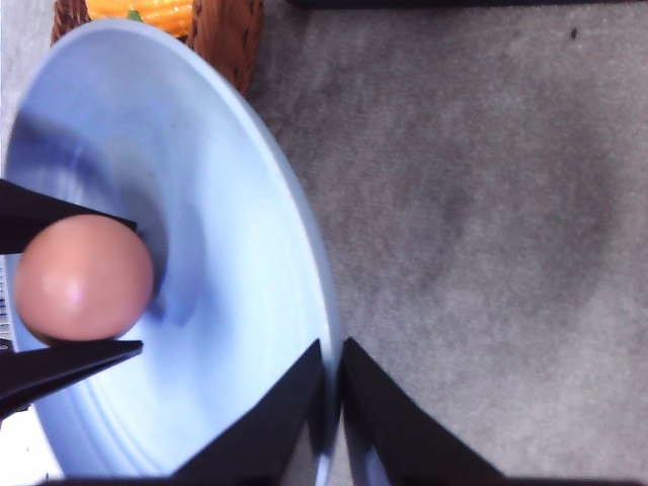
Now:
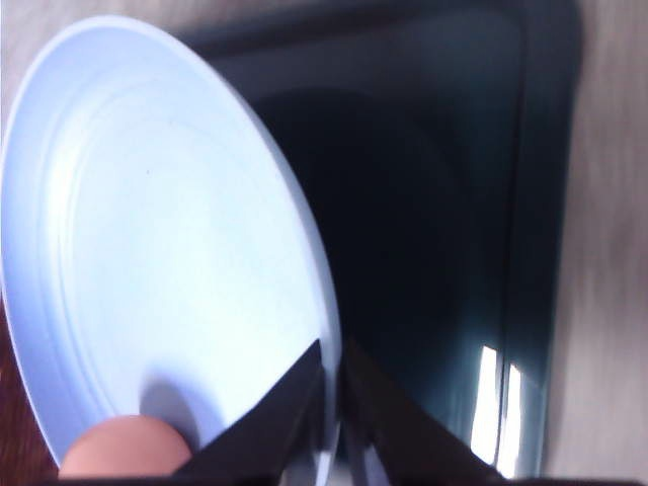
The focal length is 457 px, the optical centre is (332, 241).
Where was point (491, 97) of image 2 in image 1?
out of view
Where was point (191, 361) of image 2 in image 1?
out of view
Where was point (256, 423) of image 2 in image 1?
on the gripper
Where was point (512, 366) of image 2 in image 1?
out of view
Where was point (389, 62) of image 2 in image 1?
out of view
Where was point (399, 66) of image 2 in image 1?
out of view
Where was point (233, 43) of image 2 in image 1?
out of view
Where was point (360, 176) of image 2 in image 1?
out of view
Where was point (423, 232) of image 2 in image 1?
out of view
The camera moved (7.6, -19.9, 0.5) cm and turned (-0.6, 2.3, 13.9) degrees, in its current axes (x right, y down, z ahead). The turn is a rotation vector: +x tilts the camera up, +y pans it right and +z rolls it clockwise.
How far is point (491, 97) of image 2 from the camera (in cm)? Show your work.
Match in image 1: out of view, so can't triangulate
Depth ~ 12.9 cm
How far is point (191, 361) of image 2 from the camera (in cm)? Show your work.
Match in image 1: out of view, so can't triangulate
Depth ~ 17.4 cm
